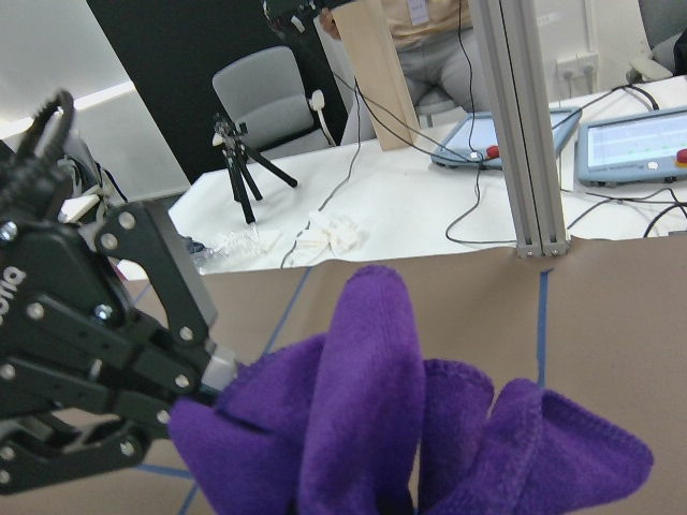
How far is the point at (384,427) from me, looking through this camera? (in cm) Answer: 17.0
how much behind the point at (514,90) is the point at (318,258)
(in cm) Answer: 53.9
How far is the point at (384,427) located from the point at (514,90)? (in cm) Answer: 49.8
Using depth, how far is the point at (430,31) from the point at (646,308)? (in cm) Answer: 140.8
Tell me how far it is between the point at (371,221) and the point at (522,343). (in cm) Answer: 59.3
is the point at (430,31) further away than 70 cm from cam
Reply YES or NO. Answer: YES
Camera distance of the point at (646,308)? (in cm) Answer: 58.1
